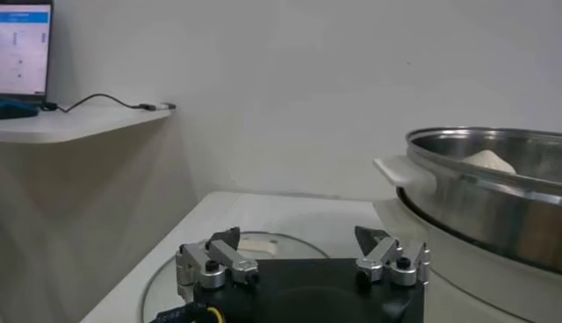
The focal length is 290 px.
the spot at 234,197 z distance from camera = 72.1 centimetres.
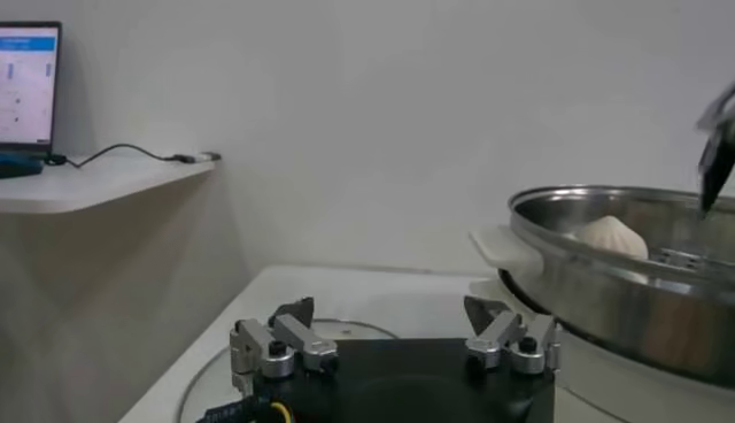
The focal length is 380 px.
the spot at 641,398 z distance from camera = 26.1 centimetres.
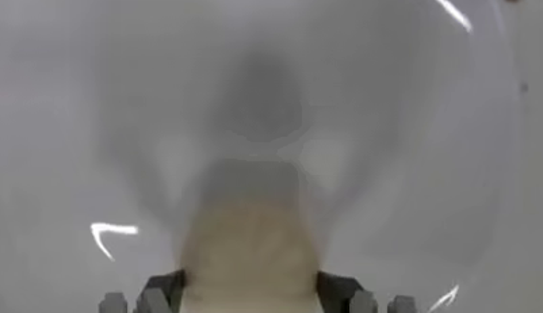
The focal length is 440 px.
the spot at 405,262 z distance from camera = 27.2 centimetres.
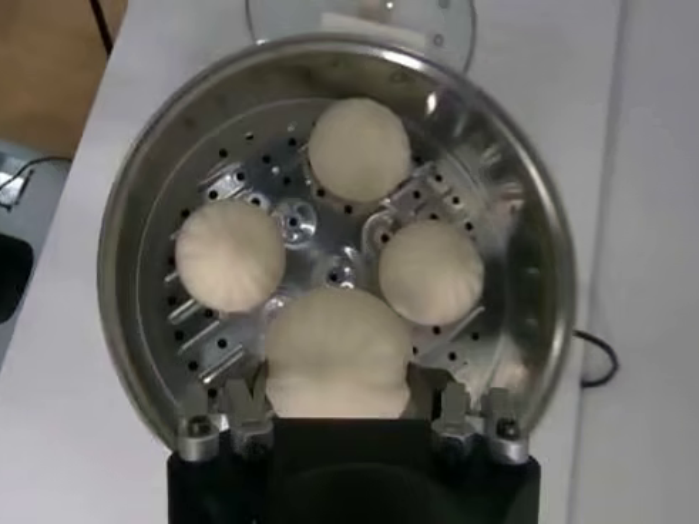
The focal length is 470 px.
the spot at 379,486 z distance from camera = 13.1 centimetres.
